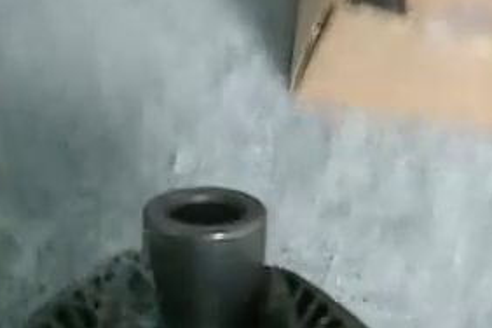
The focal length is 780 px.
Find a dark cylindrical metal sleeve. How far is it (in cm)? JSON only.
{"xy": [205, 239], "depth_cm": 10.9}
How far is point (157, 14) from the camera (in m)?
0.210
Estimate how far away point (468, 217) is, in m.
0.201
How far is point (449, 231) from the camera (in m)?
0.199
